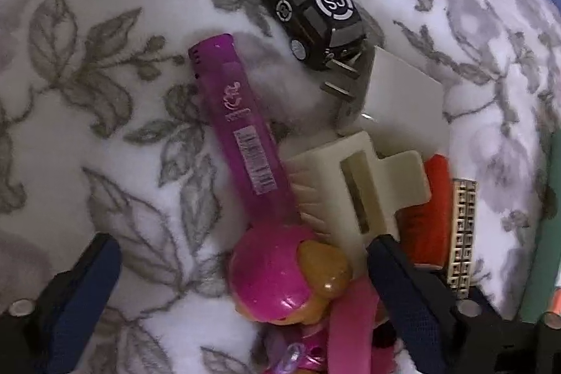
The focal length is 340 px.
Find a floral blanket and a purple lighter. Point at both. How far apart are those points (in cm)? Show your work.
Floral blanket: at (4, 6), depth ≈ 13.1 cm
Purple lighter: at (229, 101), depth ≈ 13.5 cm
Gap across the image ≈ 12.7 cm
Depth gap = 13.5 - 13.1 = 0.4 cm
Total distance = √(gap across the image² + depth gap²) = √(12.7² + 0.4²) = 12.7 cm
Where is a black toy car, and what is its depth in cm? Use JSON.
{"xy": [321, 21], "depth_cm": 13.5}
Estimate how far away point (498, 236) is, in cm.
16.2
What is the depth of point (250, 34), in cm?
15.2
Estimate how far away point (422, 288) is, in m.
0.077
